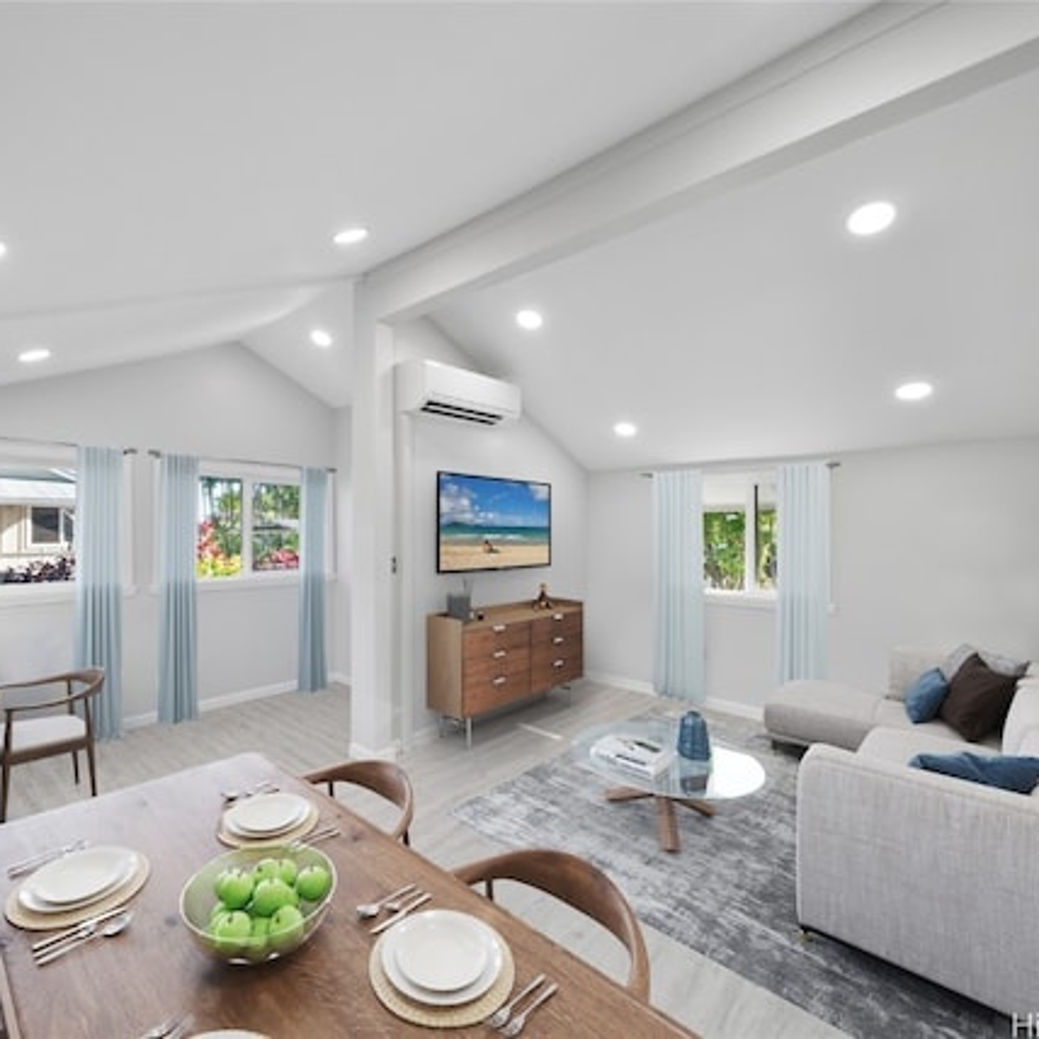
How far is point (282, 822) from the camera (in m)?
1.462
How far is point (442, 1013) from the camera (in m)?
0.959
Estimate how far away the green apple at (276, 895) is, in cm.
108.3
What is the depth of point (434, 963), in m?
1.046
